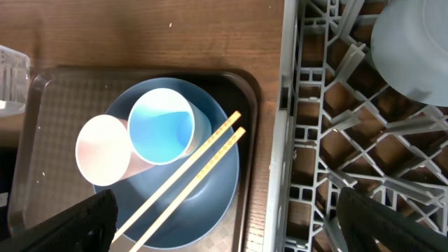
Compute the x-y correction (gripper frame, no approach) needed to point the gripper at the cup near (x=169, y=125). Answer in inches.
Move 2.7 in left and 1.9 in down.

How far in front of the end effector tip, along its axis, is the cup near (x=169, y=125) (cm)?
Roughly 18.9 cm ahead of the tips.

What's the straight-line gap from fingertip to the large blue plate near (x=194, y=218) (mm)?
roughly 208 mm

